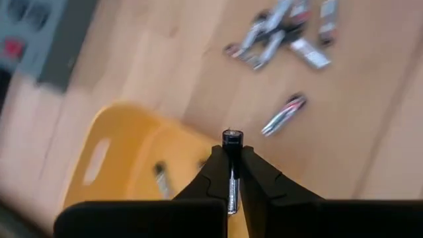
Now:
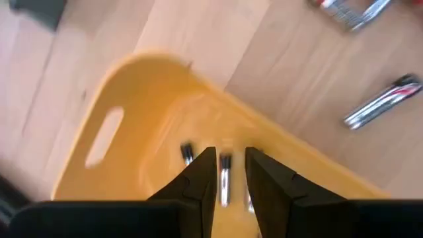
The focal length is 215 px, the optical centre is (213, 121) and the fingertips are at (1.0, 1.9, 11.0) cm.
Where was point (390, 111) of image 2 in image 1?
[291, 120]
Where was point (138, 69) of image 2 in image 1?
[113, 113]
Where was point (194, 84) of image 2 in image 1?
[154, 121]
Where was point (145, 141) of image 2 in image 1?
[129, 165]
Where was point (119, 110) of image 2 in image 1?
[106, 140]
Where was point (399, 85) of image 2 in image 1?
[291, 101]
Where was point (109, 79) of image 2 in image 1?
[95, 121]
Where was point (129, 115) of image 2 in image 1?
[114, 144]
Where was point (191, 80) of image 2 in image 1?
[151, 119]
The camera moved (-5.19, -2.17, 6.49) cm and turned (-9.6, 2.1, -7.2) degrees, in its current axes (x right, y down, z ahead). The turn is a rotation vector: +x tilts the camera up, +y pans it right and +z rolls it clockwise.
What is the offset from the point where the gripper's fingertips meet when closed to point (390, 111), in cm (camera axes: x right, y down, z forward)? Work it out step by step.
In image 1: (291, 120)
Lens distortion: small
Without the rotation = (291, 120) rotated by (9.6, -2.1, 7.2) degrees = (285, 93)
Disparity in x = 285 − 390 = -105 px
Pixels from centre = 285 − 213 = 72 px
Depth = (focal length × move right − pixels from centre × move ahead) ÷ disparity = (215 × (-5.19) − 72 × 6.49) ÷ (-105) = (-1115.85 − 467.28) ÷ (-105) = -1583.13 ÷ (-105) = 15.1 cm
Right of the camera ≈ 12.6 cm
Down from the camera ≈ -0.7 cm
From the fingertips = (right, down, depth) − fingertips = (12.6, -0.7, 15.1) − (1.0, 1.9, 11.0) = (11.6, -2.6, 4.1) cm
Is that point where the fingertips would close? no
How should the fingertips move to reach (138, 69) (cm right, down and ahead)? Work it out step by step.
In image 1: (113, 113)
Lens distortion: small
Without the rotation = (113, 113) rotated by (9.6, -2.1, 7.2) degrees = (105, 62)
Disparity in x = 105 − 138 = -33 px
Pixels from centre = 105 − 213 = -108 px
Depth = (focal length × move right − pixels from centre × move ahead) ÷ disparity = (215 × (-5.19) − (-108) × 6.49) ÷ (-33) = (-1115.85 − (-700.92)) ÷ (-33) = -414.93 ÷ (-33) = 12.6 cm
Right of the camera = (x − centre x) × depth ÷ focal length = (138 − 213) × 12.6 ÷ 215 = -4.4 cm
Down from the camera = (y − centre y) × depth ÷ focal length = (69 − 121) × 12.6 ÷ 215 = -3.0 cm
From the fingertips = (right, down, depth) − fingertips = (-4.4, -3.0, 12.6) − (1.0, 1.9, 11.0) = (-5.4, -4.9, 1.6) cm
Is that point where the fingertips would close? no
